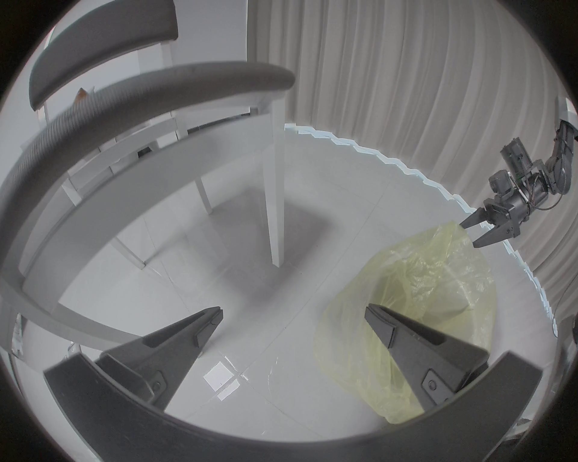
camera distance the spot at [388, 106] minus the spot at [294, 256] = 32.1 cm
excess range of the spot at [272, 293] relative to the spot at [316, 334] = 6.6 cm
depth order the spot at [260, 125] vs the spot at [313, 204] - farther = the spot at [313, 204]
sensor-to-spot at [325, 355] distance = 31.2 cm
